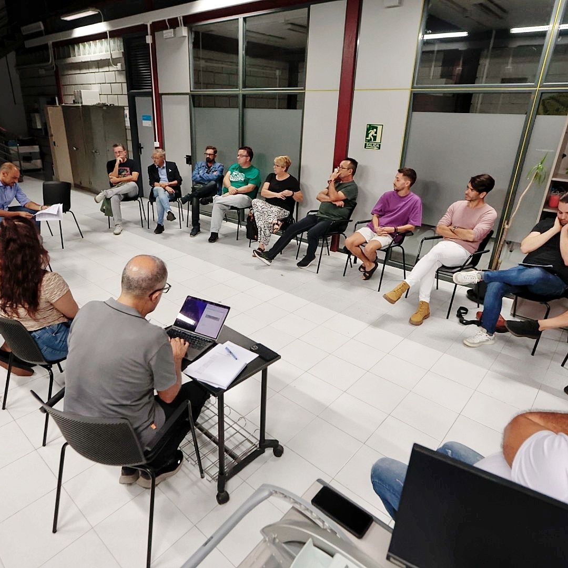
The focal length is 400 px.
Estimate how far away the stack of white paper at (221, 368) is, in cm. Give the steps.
Endpoints: (183, 371), (258, 355)
Physical size ≈ 35.2 cm
Size in pixels = √((258 - 183)² + (371 - 355)²) = 77 px
Distance = focal length × physical size / size in pixels = 400 × 35.2 / 77 = 182.9 cm
